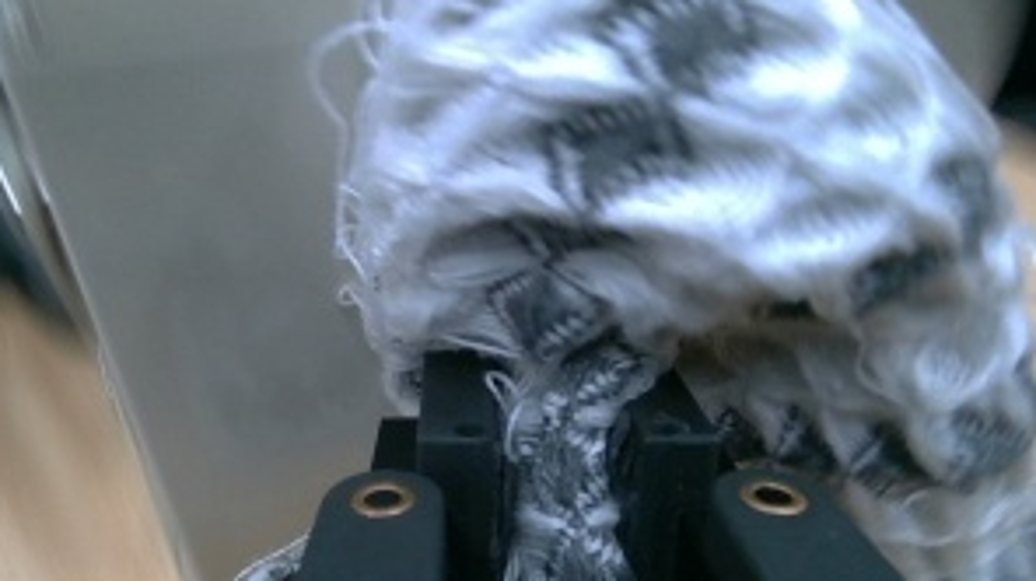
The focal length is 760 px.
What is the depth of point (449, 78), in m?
0.08
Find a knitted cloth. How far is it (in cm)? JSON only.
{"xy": [670, 176], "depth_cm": 7.6}
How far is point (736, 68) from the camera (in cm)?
7.7
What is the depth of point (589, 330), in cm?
8.3
